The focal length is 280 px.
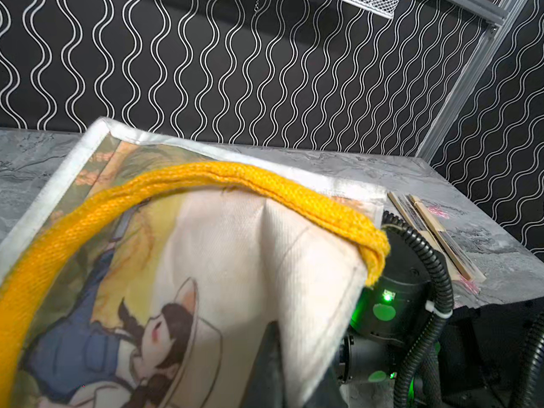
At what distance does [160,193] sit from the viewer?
0.495ft

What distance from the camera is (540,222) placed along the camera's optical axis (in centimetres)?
58.7

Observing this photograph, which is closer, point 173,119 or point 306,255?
point 306,255

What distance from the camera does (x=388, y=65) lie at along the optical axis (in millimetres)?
634

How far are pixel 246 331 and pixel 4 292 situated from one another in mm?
115

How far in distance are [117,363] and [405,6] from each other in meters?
0.72

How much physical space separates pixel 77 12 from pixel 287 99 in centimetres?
37.5

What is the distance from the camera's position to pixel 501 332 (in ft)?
0.61

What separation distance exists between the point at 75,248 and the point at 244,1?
0.48 metres

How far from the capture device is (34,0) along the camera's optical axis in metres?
0.40

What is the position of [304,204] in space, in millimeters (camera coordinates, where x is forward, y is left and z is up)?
(113, -13, 1)

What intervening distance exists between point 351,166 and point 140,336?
0.60 metres

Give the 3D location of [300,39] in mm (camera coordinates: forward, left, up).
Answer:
(539, -60, 310)

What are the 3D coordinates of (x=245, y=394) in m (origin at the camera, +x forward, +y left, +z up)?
(0.069, 0.005, -0.039)

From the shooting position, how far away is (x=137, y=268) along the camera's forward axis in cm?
14.6

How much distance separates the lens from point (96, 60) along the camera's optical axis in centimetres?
46.3

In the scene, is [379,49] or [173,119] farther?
[379,49]

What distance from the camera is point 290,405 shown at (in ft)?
0.21

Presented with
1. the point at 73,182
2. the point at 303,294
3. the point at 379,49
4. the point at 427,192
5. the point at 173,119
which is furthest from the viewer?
the point at 427,192

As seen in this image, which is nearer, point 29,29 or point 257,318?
point 257,318

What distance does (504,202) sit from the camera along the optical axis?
65.1cm

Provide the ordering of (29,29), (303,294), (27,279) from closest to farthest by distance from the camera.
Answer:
(303,294) < (27,279) < (29,29)

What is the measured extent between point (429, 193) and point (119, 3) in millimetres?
714
